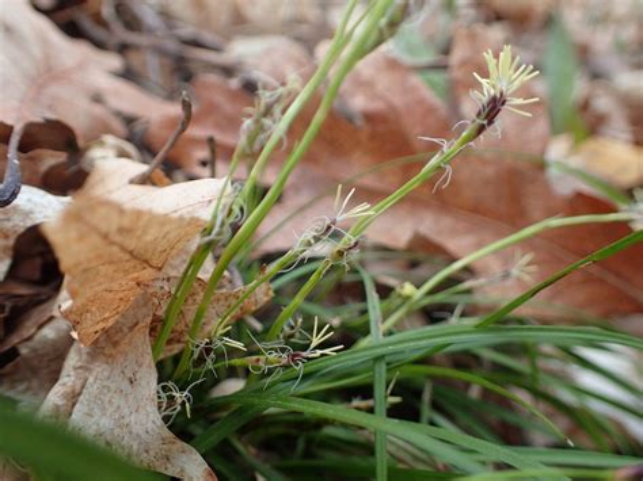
**how much farther is the small dried stem fragment at <170, 141> compared to the green flowering stem at <198, 254>
Reply in plain English.**
About 0.033 m.

**Which of the spot at <48, 171> and the spot at <147, 374> is the camera farther from? Reply in plain English.**
It's the spot at <48, 171>.

**Does the spot at <54, 167> or the curled dry leaf at <130, 245> sit farther from the camera? Reply in plain English.**
My answer is the spot at <54, 167>.

**i need the depth for the seed head at <502, 87>
Reply in plain English.**
0.210 m.

**Tell me the distance from the camera to the spot at <220, 186>. Reply in plain English.**
Approximately 0.212 m.

**Length of the straight line joining the small dried stem fragment at <170, 141> and the curled dry leaf at <130, 245>? Reply in plain English.**
Around 0.056 m.

